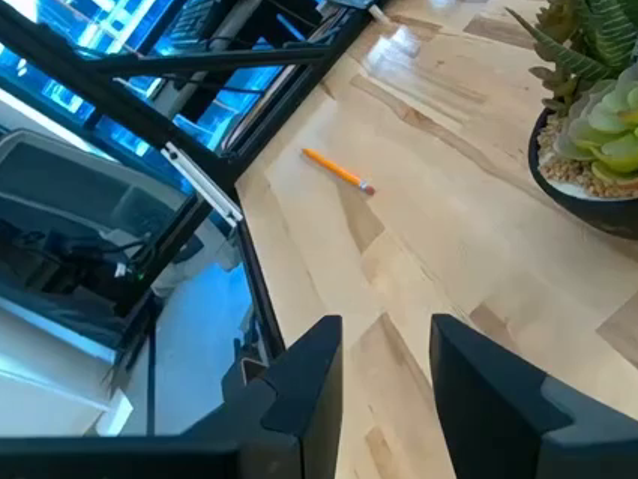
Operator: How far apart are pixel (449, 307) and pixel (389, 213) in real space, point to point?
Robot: Straight line: 4.8 inches.
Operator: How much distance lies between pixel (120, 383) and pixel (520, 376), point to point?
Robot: My estimate is 133.8 inches.
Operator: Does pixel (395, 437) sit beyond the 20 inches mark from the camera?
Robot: No
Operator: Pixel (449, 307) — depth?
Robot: Its depth is about 12.2 inches.
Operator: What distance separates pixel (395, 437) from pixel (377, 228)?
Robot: The distance is about 7.0 inches.
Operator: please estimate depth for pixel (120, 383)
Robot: About 121.9 inches.
